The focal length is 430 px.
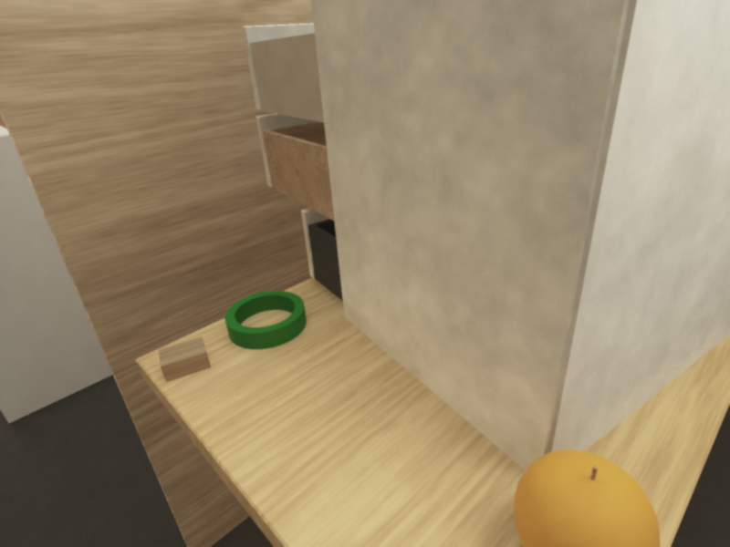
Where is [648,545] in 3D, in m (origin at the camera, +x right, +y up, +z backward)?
(0.155, -0.149, -0.237)

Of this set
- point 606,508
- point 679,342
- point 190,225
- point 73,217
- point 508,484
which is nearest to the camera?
point 606,508

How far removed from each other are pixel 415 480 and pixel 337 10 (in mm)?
400

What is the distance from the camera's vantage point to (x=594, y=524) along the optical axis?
23.8 cm

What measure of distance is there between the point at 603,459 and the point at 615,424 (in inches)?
5.04

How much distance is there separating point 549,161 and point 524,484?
20.1 centimetres

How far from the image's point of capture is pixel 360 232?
1.507 feet

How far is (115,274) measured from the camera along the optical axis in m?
0.64

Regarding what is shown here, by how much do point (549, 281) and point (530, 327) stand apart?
0.04m

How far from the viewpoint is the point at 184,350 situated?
19.19 inches

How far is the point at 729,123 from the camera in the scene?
0.29 m

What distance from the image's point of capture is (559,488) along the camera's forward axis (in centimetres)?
25.6

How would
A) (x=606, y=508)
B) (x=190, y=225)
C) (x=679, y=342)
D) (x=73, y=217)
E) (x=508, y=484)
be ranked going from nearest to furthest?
(x=606, y=508) < (x=508, y=484) < (x=679, y=342) < (x=73, y=217) < (x=190, y=225)

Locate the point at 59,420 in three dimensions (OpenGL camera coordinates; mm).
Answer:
(-919, -444, -1303)

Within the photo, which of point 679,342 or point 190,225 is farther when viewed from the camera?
point 190,225

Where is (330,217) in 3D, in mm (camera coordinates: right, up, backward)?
(-43, 70, -540)

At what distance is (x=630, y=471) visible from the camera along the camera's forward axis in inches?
13.43

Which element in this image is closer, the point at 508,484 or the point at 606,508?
the point at 606,508

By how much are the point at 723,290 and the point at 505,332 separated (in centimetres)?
25.6

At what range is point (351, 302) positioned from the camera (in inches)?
21.01

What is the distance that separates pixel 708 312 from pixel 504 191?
11.19 inches

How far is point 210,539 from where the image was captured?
929mm
